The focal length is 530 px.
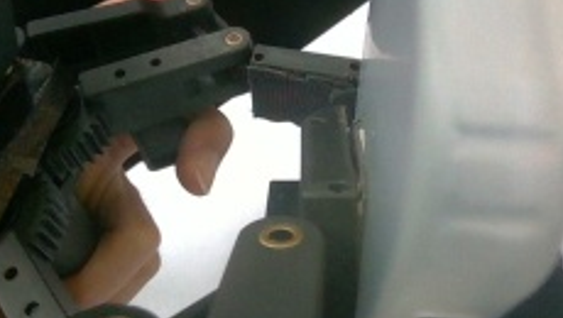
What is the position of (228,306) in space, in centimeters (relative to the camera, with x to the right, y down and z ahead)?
(-0.6, 1.7, 6.1)

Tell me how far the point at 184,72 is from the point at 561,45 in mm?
118

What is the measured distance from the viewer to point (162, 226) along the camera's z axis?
417 millimetres

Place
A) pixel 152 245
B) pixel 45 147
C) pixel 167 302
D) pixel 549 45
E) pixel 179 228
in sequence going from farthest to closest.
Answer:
pixel 179 228 > pixel 167 302 > pixel 152 245 > pixel 45 147 > pixel 549 45

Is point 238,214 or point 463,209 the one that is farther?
point 238,214

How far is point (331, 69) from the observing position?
5.79 inches

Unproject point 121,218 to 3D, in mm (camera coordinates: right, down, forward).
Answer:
(-53, 20, 180)

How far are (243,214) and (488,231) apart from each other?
34.4 cm

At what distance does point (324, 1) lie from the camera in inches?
47.20

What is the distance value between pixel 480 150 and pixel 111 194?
158 mm

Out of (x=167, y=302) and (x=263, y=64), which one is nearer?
(x=263, y=64)

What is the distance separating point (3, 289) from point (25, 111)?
4.7 cm

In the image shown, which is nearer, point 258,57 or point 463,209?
point 463,209

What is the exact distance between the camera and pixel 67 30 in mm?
150

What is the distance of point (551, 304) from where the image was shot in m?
0.063

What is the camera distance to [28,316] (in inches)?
4.45

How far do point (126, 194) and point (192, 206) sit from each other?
236mm

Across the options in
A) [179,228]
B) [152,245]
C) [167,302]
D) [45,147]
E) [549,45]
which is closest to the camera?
[549,45]

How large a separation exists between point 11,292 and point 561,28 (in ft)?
0.377

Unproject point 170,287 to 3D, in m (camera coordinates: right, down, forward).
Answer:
(-0.075, 0.086, 0.368)

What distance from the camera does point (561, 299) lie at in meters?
0.063

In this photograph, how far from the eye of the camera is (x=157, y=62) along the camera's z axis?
15.1cm

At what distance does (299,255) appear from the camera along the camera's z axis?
7.0cm
